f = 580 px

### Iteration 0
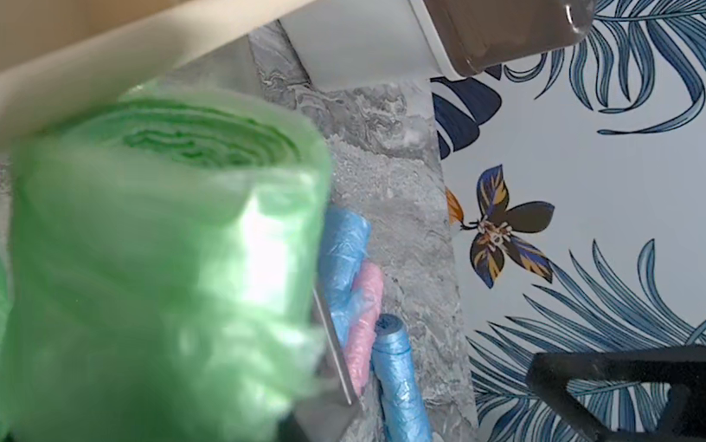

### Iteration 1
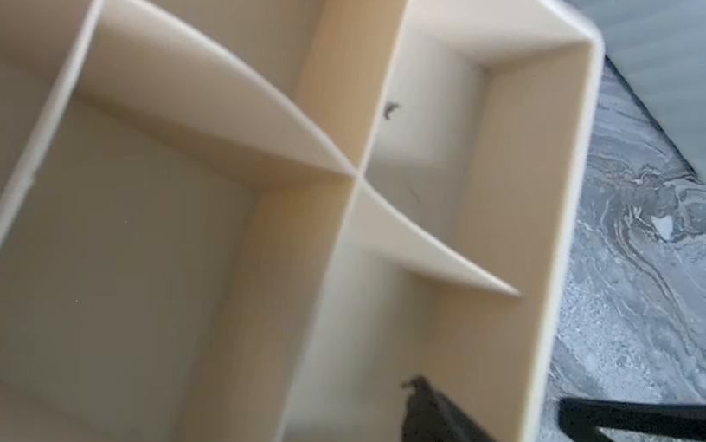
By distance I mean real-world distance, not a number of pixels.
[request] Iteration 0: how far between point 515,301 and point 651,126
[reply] Roughly 23.6 cm
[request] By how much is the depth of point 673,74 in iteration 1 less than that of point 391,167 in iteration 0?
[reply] 15.1 cm
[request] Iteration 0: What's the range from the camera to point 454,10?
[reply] Roughly 44.5 cm
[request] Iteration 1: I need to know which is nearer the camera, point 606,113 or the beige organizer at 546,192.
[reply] The beige organizer at 546,192
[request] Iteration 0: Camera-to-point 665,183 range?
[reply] Roughly 73.6 cm
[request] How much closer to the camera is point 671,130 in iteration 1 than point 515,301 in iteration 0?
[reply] 26.6 cm
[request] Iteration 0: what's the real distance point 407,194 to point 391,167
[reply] Roughly 3.8 cm
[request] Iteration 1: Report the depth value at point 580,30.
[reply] Roughly 15.8 cm
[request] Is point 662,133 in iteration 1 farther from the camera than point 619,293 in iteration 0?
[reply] No
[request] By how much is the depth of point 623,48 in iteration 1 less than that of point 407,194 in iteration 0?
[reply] 17.0 cm
